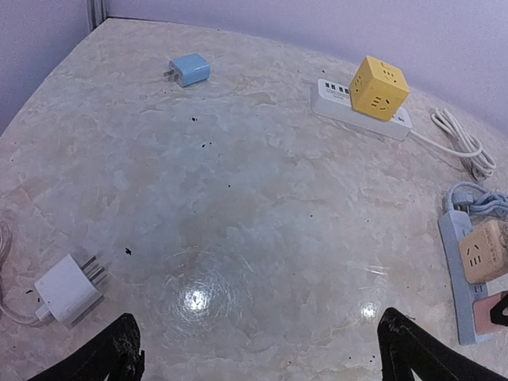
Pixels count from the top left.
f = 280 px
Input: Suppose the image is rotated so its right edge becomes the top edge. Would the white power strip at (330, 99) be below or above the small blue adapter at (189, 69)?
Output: above
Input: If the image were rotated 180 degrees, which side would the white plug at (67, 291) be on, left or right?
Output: right
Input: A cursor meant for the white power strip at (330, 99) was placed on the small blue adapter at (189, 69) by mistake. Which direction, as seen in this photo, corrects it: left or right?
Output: right
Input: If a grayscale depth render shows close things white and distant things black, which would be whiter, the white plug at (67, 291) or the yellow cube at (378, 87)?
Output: the white plug
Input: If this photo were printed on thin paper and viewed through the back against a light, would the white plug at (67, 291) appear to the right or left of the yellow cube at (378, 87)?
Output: right
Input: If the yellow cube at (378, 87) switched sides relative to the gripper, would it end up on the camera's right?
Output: no
